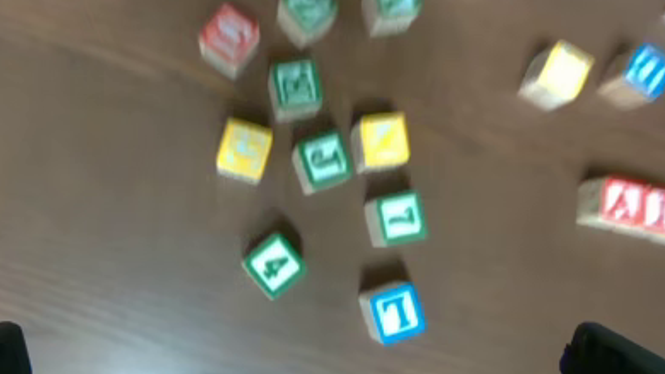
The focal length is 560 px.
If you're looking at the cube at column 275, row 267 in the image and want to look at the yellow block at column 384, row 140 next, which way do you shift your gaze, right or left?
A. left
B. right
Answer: B
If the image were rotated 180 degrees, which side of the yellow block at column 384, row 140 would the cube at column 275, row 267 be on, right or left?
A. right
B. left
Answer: A
